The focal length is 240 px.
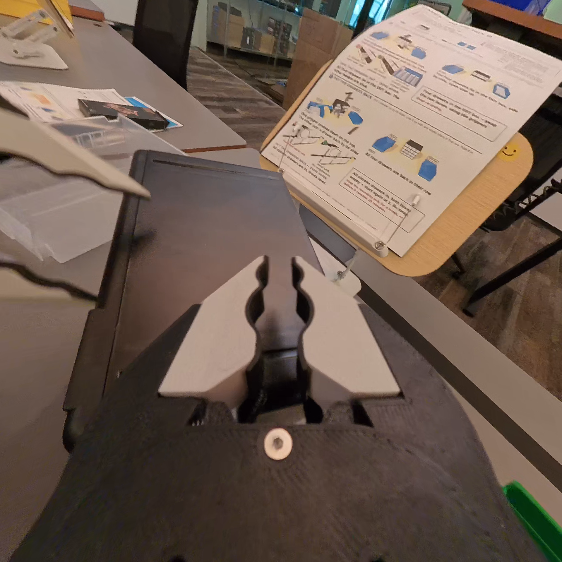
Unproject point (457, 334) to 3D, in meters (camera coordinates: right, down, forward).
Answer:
(0.381, 0.116, 0.511)

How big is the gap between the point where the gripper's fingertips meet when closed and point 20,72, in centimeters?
110.3

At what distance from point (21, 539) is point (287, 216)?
375 mm

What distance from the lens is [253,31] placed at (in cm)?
413.5

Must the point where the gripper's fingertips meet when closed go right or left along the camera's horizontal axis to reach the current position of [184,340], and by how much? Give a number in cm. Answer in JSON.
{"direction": "left", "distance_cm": 3.2}

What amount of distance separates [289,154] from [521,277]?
2.85 metres

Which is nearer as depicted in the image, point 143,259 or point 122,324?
point 122,324

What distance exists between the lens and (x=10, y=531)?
0.680ft

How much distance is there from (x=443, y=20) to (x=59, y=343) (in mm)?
752

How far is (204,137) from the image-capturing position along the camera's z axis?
74.9cm

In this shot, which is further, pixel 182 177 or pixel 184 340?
pixel 182 177

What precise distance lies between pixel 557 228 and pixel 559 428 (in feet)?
14.18

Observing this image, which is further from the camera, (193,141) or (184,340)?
(193,141)

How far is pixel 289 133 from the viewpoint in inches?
15.50

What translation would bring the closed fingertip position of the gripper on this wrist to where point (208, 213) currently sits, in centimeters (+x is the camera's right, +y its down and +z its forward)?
(-6.4, -4.4, 5.4)

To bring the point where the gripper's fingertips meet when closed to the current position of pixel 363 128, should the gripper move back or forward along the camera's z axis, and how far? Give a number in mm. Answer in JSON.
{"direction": "forward", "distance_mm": 208}

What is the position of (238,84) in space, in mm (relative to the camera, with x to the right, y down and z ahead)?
(-615, -2884, 3455)

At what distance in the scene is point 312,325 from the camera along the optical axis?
0.278ft

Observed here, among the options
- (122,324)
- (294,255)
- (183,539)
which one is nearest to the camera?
(183,539)

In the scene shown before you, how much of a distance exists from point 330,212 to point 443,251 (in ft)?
0.53

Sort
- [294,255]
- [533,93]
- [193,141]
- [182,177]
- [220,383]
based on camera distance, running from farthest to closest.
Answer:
1. [193,141]
2. [533,93]
3. [182,177]
4. [294,255]
5. [220,383]

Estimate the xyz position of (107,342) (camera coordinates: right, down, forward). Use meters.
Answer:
(-0.091, 0.032, 0.123)

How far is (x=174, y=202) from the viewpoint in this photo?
0.20m

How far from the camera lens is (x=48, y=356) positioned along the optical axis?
29.2cm

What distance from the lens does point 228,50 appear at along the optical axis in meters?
4.36

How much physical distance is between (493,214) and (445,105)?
143.1cm

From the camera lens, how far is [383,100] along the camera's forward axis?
35.7 cm
